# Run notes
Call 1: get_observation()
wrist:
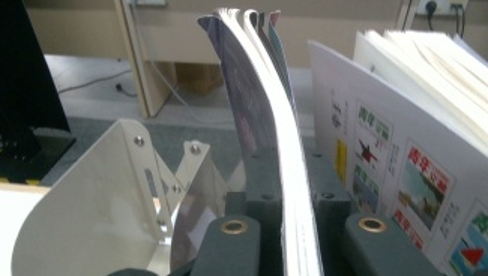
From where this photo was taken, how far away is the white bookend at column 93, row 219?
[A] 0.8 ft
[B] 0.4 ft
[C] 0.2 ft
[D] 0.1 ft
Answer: A
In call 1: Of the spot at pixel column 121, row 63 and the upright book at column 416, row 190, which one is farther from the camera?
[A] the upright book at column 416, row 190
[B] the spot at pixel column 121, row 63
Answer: B
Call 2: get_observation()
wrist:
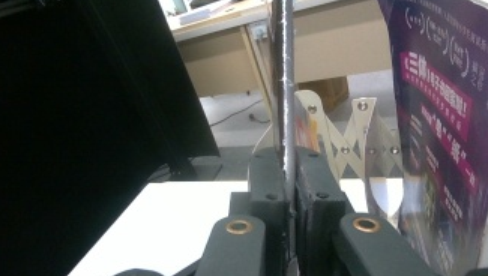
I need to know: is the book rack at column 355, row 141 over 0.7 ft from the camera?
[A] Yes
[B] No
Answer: A
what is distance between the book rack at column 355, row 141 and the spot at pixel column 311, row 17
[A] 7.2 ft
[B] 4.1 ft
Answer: B
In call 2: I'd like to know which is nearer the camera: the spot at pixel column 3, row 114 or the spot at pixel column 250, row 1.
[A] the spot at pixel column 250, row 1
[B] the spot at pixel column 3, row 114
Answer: B
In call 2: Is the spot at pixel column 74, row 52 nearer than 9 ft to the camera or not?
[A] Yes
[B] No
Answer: A
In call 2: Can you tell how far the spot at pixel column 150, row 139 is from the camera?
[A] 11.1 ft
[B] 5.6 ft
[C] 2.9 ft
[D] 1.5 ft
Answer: B
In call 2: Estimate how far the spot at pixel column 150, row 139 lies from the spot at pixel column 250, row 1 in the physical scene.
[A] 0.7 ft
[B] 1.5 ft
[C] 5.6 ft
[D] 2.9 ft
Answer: D
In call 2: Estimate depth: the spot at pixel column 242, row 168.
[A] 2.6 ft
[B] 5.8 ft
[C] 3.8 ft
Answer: B
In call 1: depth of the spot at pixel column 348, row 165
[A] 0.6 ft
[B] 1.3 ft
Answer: A
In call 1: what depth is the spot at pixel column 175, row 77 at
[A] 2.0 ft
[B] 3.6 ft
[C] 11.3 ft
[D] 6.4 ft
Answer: D
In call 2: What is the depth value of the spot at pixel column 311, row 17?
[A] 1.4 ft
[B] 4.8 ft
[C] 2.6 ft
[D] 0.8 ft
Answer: B
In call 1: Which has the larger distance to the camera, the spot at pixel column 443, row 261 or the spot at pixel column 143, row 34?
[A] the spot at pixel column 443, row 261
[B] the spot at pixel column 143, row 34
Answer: B
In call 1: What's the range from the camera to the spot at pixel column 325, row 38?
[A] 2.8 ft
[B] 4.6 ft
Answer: B
